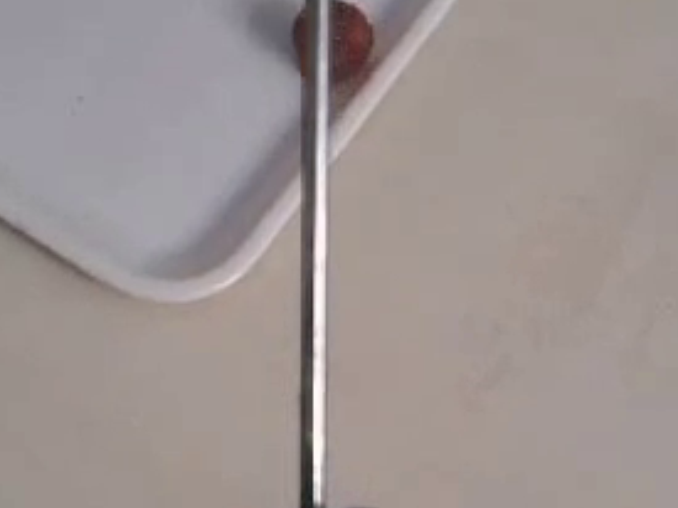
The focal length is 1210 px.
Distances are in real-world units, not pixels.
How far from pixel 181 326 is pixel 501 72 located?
138 millimetres

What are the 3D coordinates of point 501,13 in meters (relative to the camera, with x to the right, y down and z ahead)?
(0.055, -0.082, 0.417)

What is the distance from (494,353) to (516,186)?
0.191 feet

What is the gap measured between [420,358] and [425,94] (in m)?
0.093

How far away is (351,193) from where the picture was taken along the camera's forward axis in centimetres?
38.2

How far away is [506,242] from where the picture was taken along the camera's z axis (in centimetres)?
37.9

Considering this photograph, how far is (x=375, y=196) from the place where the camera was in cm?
38.2

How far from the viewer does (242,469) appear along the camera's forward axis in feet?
1.119

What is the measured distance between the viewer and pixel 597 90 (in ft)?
1.332

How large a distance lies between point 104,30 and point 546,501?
20.5 cm

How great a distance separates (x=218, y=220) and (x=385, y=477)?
0.094 metres

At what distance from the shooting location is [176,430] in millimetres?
345

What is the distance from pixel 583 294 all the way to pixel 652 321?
0.071 feet

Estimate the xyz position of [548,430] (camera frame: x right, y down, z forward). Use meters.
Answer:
(0.060, 0.051, 0.353)

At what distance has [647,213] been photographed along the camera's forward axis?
387 millimetres

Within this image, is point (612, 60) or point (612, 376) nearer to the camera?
point (612, 376)

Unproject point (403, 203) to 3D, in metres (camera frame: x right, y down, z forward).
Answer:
(0.020, -0.016, 0.382)

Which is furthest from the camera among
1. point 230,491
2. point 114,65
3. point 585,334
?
point 114,65

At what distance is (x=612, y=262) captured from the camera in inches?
14.88

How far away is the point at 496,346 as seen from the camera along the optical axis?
0.363 m

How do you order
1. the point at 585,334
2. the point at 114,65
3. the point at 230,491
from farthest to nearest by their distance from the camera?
the point at 114,65 → the point at 585,334 → the point at 230,491

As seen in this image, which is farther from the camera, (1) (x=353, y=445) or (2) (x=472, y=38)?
(2) (x=472, y=38)
